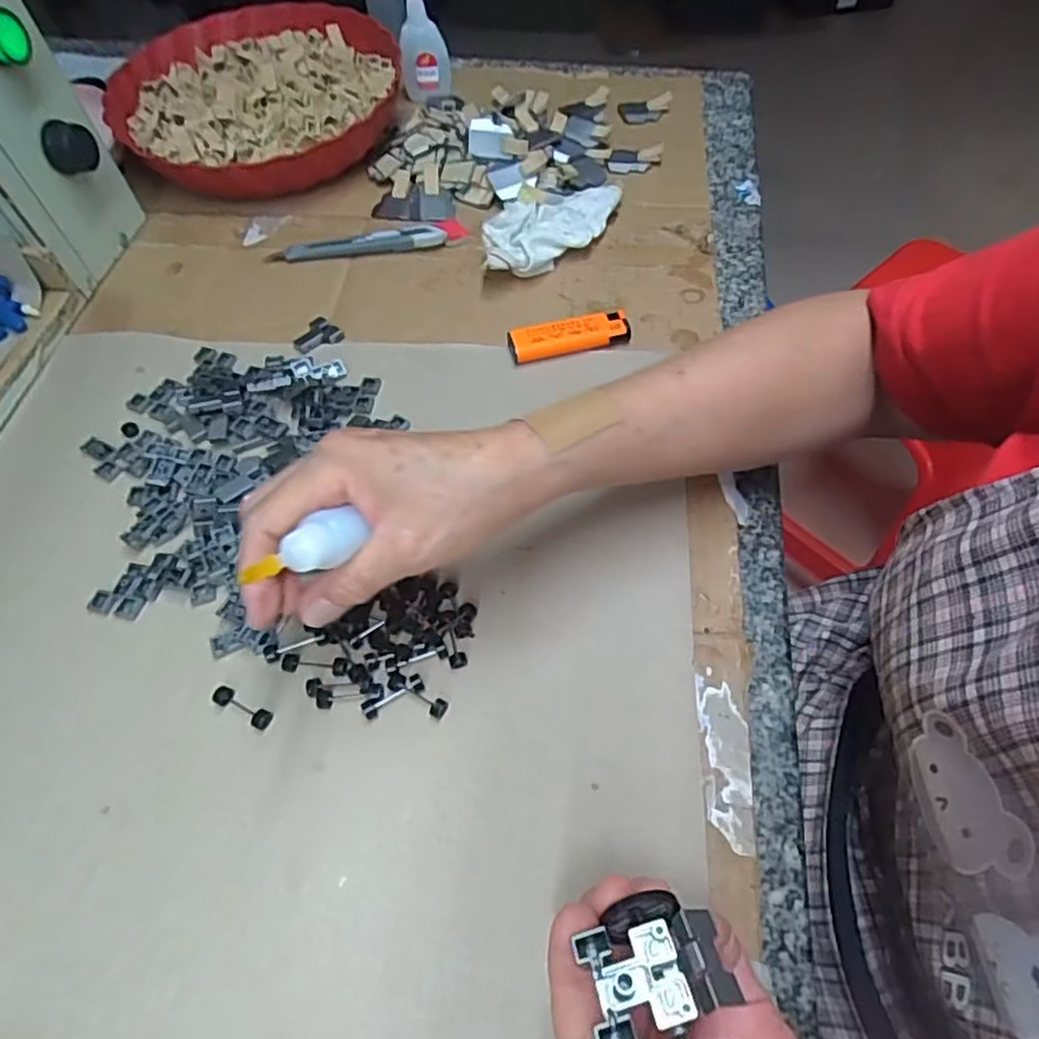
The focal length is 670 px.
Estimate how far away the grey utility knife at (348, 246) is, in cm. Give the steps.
Edge pixels: (272, 257), (447, 234)
Actual size across the line of sight ≈ 13.5 cm
Size in the image = √((447 - 272)² + (257 - 234)²) = 177 px
Distance from the camera = focal length · actual size / size in the image = 670 · 13.5 / 177 = 51.1 cm
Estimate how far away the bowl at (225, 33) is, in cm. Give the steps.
Edge pixels: (104, 119), (400, 87)
Actual size across the line of sight ≈ 26.1 cm
Size in the image = √((400 - 104)² + (119 - 87)²) = 298 px
Distance from the camera = focal length · actual size / size in the image = 670 · 26.1 / 298 = 58.7 cm
